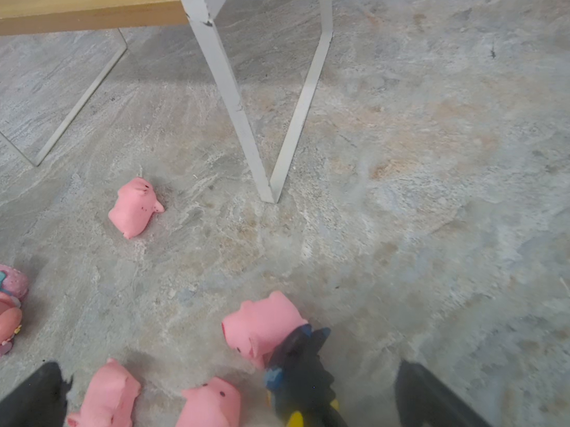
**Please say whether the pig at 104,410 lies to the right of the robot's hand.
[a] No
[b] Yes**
a

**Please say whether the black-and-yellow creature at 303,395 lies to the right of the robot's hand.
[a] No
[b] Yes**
b

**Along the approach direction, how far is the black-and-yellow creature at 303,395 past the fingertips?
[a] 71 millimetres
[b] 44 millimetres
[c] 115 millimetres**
b

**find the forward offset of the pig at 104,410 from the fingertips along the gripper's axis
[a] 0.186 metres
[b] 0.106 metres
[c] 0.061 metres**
c

